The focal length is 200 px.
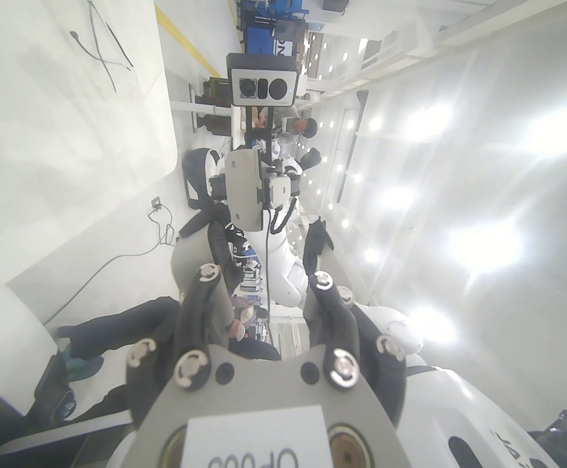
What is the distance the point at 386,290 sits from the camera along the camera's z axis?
16.637 feet

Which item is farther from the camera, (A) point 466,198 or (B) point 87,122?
(A) point 466,198

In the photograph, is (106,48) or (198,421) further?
(106,48)

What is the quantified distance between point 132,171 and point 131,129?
63mm

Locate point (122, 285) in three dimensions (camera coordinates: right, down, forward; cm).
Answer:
(-94.5, 33.2, 124.6)

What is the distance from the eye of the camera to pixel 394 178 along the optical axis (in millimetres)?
4814

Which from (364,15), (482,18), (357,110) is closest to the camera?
(482,18)

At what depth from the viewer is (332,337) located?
2.89 inches

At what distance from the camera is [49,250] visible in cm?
19.4

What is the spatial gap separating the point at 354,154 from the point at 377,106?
4.146ft

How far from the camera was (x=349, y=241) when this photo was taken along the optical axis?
238.35 inches

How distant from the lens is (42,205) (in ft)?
0.610

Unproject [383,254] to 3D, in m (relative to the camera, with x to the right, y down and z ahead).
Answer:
(2.873, 0.576, 5.123)

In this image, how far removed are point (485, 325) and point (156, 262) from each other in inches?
203.77

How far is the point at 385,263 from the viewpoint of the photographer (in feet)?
16.686

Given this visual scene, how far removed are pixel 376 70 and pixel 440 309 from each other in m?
5.690

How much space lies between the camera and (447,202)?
3.908 metres

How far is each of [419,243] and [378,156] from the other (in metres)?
2.434

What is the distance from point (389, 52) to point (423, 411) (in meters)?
6.632

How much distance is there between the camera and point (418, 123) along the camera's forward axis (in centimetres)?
434.4

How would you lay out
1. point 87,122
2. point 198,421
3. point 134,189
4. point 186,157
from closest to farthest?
1. point 198,421
2. point 87,122
3. point 134,189
4. point 186,157

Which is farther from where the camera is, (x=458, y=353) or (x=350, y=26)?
(x=350, y=26)

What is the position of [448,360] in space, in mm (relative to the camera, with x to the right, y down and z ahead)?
(3476, 2529, 3915)
